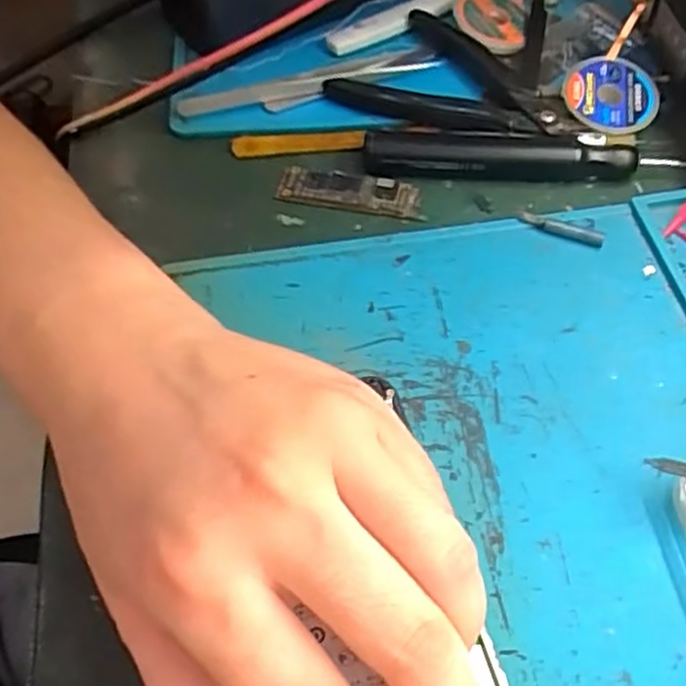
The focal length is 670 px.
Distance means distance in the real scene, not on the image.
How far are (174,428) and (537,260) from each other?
0.178 meters

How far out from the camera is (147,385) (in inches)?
7.15

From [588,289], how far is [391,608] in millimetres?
178

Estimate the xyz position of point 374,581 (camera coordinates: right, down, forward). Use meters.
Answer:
(0.007, 0.053, 0.143)

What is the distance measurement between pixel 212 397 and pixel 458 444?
97mm

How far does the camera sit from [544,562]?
20.4 centimetres

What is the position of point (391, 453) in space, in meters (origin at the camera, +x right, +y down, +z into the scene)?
(0.012, 0.028, 0.165)

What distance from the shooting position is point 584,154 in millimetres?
308

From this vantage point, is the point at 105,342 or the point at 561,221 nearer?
the point at 105,342

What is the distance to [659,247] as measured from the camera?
0.281 m

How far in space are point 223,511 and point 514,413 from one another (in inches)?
5.03

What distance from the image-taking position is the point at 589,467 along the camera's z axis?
224mm

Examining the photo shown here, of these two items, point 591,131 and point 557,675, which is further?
point 591,131

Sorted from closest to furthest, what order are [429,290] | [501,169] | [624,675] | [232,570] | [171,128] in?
[232,570] → [624,675] → [429,290] → [501,169] → [171,128]

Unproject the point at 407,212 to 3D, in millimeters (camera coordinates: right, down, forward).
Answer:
(30, -56, 307)

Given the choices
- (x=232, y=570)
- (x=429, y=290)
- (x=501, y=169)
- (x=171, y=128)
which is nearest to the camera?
(x=232, y=570)

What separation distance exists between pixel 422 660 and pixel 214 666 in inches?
1.77

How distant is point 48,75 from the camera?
405 mm

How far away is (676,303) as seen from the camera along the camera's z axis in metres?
0.266

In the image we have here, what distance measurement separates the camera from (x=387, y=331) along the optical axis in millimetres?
268

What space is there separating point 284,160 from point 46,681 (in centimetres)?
23.3

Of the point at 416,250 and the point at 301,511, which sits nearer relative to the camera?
the point at 301,511

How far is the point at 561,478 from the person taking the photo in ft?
0.727
